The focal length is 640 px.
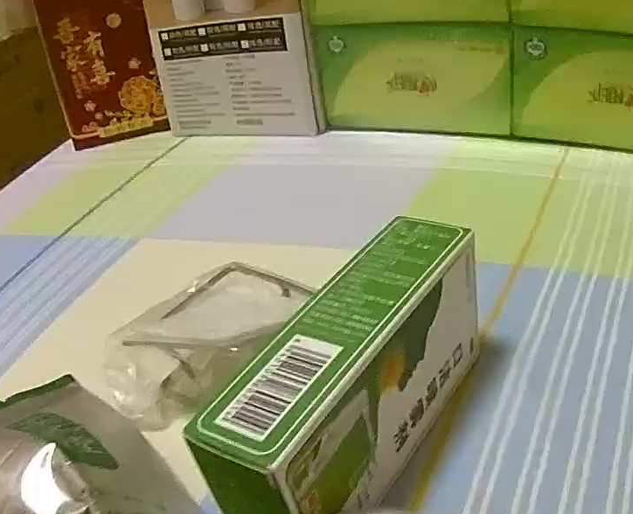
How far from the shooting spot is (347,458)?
16.8cm

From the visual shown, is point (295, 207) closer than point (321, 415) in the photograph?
No

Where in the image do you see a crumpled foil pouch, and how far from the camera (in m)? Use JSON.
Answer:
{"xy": [45, 494], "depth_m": 0.165}

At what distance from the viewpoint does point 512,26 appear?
1.194 ft

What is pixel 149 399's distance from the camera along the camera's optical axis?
253 mm

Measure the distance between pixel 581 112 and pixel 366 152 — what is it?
13.6 centimetres

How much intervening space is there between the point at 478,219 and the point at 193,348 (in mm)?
166

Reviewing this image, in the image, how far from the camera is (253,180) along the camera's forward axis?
0.412m

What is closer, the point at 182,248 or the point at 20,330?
the point at 20,330

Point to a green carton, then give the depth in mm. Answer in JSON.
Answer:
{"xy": [343, 380], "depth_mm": 163}

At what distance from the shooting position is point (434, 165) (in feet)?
1.275

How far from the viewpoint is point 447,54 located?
392 mm

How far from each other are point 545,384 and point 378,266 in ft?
0.252

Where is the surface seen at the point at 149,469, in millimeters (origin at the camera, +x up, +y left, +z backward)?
(-61, 52, -186)

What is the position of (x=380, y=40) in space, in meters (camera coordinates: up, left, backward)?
(0.140, -0.036, -0.405)

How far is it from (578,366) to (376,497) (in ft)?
0.310

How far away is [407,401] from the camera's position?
0.629ft

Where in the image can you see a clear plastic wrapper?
(203, 336)

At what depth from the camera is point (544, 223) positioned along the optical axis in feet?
1.029

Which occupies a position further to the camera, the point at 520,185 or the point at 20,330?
the point at 520,185
